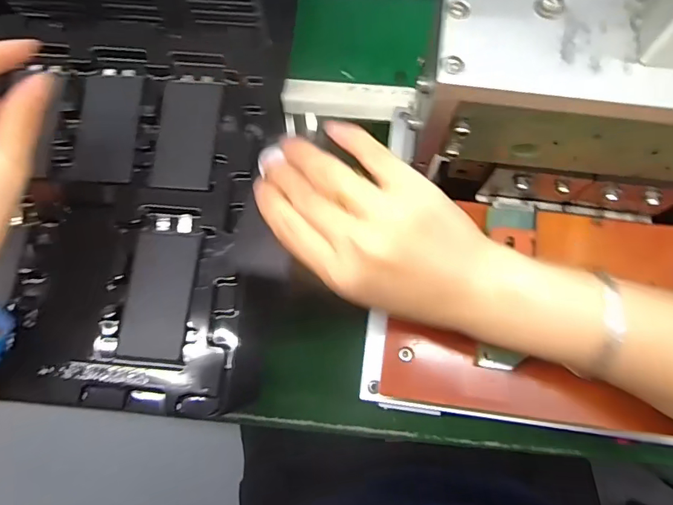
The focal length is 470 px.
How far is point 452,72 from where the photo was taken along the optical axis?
0.211 metres

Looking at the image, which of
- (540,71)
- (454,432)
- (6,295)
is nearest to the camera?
(540,71)

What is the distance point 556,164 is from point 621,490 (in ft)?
3.659

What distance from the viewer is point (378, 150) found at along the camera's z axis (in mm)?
233

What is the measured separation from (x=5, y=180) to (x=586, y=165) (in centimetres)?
31.8

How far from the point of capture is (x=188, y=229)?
0.327m

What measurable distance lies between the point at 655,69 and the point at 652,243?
15.9 centimetres

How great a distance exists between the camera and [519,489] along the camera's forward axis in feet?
1.571

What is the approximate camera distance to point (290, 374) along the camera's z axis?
41.1cm

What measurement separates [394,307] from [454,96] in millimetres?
103

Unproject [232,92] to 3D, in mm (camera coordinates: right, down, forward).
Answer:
(-76, -117, 347)

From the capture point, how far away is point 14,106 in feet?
0.845

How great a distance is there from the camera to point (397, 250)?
0.222 metres

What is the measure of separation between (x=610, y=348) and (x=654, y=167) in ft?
0.355

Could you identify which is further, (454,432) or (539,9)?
(454,432)

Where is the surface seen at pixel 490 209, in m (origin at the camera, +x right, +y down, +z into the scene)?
(0.107, -0.030, 0.328)

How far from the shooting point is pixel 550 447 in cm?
40.3

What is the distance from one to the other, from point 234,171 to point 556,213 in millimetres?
225

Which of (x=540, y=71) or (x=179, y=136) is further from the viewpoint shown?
(x=179, y=136)

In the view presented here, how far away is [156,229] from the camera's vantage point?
0.325 m

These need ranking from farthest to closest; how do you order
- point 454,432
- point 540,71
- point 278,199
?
point 454,432, point 278,199, point 540,71

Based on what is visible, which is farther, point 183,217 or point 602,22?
point 183,217

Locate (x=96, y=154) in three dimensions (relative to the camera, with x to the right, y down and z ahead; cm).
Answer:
(-17.2, -7.1, 34.1)
